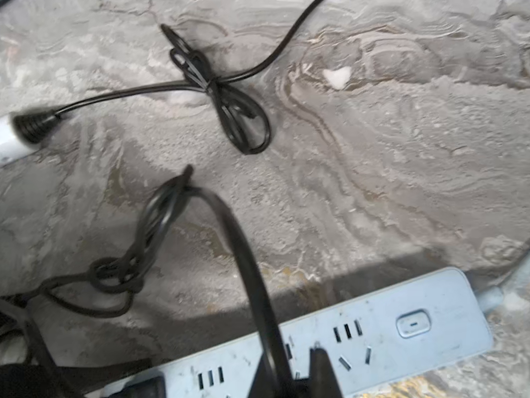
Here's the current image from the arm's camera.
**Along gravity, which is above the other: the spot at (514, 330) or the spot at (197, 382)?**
spot at (197, 382)

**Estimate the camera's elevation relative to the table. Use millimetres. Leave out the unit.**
241

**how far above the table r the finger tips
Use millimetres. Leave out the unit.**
137

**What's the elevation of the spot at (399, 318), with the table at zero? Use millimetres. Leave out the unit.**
35

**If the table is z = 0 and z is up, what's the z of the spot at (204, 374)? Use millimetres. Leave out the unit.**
27

